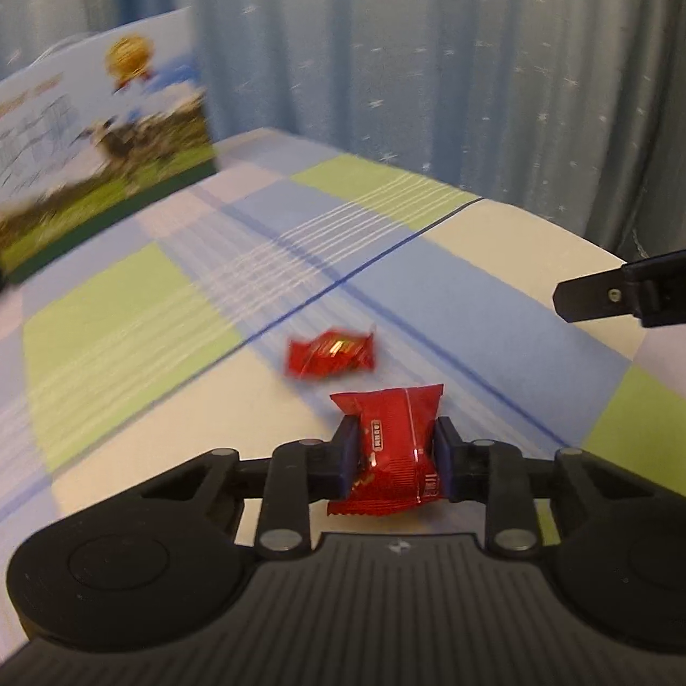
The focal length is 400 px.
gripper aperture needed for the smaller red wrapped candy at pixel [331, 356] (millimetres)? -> 24 millimetres.
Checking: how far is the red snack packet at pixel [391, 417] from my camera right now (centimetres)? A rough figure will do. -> 14 centimetres.
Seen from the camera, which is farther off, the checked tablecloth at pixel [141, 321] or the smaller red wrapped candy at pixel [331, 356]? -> The checked tablecloth.
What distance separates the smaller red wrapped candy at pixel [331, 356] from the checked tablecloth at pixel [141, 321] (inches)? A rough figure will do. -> 6 inches.
